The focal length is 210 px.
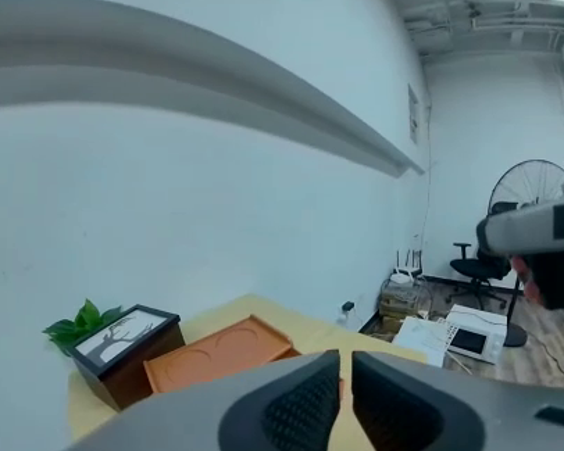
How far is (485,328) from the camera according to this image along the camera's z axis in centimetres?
90.3

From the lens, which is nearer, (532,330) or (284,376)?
(284,376)

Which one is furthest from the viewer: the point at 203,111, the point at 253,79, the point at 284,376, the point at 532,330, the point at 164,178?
the point at 532,330

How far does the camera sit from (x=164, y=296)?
0.585 metres

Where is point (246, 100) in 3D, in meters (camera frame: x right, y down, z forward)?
(-0.144, -0.446, 0.736)

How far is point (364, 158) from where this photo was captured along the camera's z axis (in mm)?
1396

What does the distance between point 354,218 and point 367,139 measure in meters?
0.563

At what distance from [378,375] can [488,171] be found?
313.5cm

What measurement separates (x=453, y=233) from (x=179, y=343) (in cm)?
299.6

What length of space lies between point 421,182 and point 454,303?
1646 millimetres

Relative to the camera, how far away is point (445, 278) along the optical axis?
7.298 feet

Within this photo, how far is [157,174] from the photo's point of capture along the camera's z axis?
0.568 m

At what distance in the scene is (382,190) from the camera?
167.7cm

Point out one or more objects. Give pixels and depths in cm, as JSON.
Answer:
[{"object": "container", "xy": [220, 350], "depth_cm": 37.7}]

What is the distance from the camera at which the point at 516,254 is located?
0.071m

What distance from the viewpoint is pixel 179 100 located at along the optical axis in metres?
0.584

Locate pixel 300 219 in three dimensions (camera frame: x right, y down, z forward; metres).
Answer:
(0.084, -0.026, 0.975)

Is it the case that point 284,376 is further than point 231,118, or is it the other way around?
point 231,118
